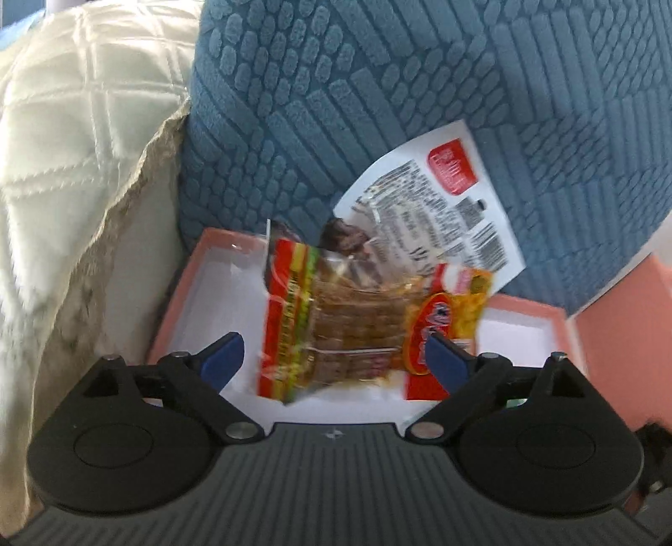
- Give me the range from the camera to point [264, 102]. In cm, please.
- 14.0 centimetres
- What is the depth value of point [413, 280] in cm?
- 17.9 centimetres
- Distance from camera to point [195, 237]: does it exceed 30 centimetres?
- No
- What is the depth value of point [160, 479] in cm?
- 4.2 centimetres
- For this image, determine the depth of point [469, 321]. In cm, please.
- 19.4 centimetres
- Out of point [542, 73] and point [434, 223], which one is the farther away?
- Point [434, 223]
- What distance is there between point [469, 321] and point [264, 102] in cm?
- 17.6 centimetres
